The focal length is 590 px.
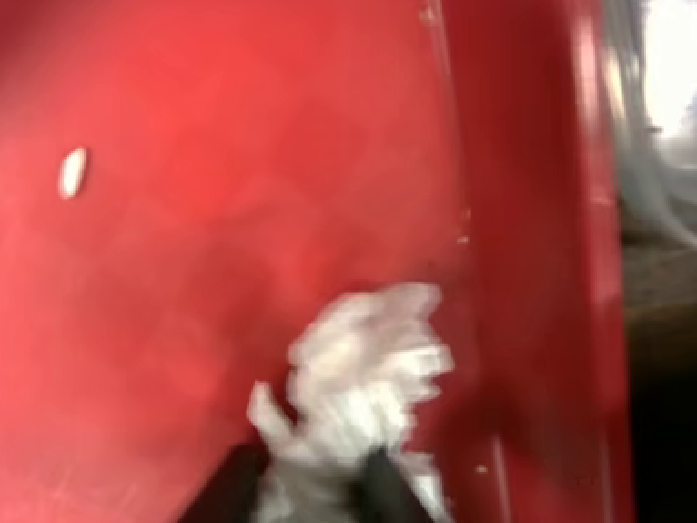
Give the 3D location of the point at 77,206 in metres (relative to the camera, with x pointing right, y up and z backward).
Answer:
(-0.039, 0.008, -0.083)

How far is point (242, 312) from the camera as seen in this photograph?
91 mm

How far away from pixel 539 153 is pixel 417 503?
0.164ft

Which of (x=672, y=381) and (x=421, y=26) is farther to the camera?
(x=672, y=381)

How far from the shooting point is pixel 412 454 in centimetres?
9.9

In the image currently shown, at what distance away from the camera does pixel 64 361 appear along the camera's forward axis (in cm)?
8.8

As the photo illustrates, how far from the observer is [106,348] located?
8.8 cm

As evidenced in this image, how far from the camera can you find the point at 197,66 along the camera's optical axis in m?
0.081

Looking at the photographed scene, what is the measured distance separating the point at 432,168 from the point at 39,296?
62 mm

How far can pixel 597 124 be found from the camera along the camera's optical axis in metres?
0.081

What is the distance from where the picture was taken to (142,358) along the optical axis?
0.090m

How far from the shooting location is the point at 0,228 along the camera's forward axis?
0.082 meters

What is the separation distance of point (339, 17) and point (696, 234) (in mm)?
68

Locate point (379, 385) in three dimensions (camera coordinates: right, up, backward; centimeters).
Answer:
(0.4, -1.8, -8.9)

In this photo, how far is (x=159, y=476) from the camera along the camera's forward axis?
0.312 ft

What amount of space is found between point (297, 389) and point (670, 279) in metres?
0.065

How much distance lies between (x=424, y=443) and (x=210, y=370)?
0.038 metres

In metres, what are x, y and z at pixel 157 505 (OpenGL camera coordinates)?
(-0.032, -0.041, -0.096)

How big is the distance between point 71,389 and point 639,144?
0.097 metres

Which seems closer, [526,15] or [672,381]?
[526,15]
